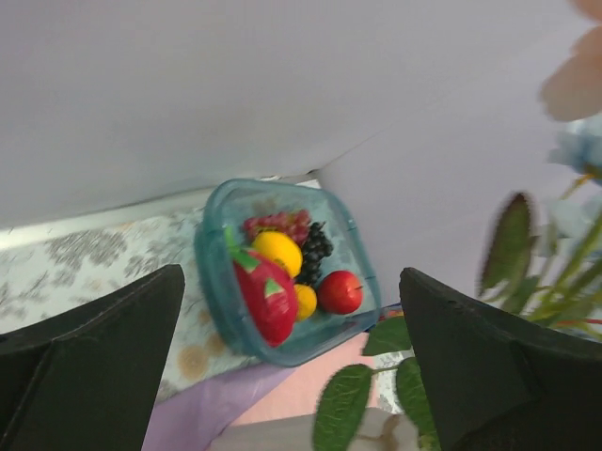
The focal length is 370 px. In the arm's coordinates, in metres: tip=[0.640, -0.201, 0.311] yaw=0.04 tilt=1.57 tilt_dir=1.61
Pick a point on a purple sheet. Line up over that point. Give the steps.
Purple sheet: at (184, 423)
Spot straight below the gripper: (26, 398)
Gap right in the picture: about 0.150 m
Gap up in the picture: about 0.007 m (measured parallel to the ground, though from here the point appears below the landing spot)
Picture right, in the arm's axes = (cos(yaw), sin(yaw)) = (cos(0.04), sin(0.04)) = (0.999, 0.040)
Picture up, in the arm's axes = (-sin(yaw), cos(yaw)) = (-0.040, 0.999)
Move = gap right * picture right + gap up * picture up = 0.150 * (0.999, 0.040) + 0.007 * (-0.040, 0.999) = (0.150, 0.013) m
New position = tip + move = (0.640, -0.201) + (0.150, 0.013) = (0.790, -0.188) m
Length of the move = sqrt(0.150^2 + 0.013^2) = 0.151 m
Lined up before moving (within 0.02 m)? 0.151 >= 0.02, so no
